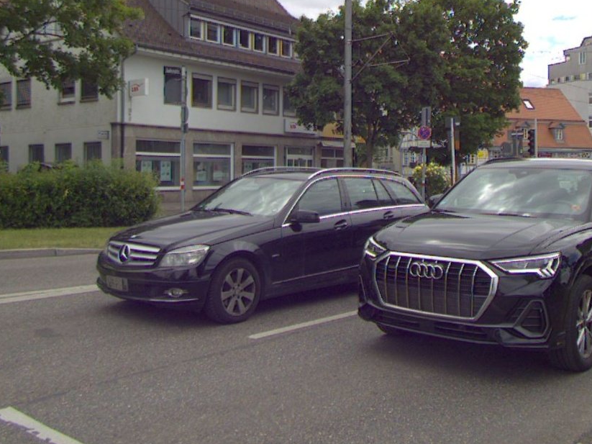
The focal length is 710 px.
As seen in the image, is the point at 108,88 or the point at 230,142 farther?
the point at 230,142

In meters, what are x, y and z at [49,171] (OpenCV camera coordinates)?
(-5.87, -1.17, 16.87)

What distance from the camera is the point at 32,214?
55.2ft

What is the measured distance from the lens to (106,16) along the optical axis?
24.8 metres

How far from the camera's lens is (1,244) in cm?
1114

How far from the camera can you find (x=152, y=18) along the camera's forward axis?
31.0 m

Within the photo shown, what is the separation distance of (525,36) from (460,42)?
3.26 metres

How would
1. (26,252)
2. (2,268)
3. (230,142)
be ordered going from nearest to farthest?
(2,268), (26,252), (230,142)

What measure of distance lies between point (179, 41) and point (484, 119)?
1578 cm

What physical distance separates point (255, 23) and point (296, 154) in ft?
24.1

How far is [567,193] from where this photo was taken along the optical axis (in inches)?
269

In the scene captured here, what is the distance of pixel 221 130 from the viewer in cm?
3382

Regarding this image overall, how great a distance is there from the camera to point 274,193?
8882 mm

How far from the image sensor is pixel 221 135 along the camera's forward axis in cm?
3416

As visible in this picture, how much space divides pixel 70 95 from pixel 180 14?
6.01 metres

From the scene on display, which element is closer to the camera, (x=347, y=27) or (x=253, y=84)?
(x=347, y=27)

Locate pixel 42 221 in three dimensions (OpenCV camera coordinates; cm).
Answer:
(-582, -3, 1632)

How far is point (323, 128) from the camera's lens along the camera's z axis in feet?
131

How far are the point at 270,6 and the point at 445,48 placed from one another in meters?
11.8

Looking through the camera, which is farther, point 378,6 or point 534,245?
point 378,6

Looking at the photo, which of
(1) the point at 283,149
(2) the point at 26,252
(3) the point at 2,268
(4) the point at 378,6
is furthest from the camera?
(1) the point at 283,149

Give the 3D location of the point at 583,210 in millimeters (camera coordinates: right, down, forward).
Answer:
(2354, -93, 5817)

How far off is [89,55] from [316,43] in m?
11.4
